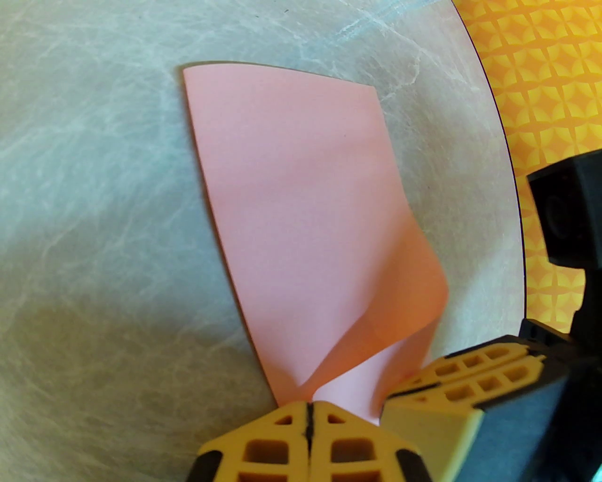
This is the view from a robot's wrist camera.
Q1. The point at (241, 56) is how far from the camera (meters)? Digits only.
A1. 0.085

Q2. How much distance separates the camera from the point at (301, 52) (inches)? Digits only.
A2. 4.0

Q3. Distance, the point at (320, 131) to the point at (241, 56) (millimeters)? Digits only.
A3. 39

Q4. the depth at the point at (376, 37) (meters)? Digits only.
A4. 0.141

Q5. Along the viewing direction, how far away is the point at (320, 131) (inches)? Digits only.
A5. 4.2

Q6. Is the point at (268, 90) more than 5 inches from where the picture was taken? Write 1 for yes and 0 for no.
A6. 0

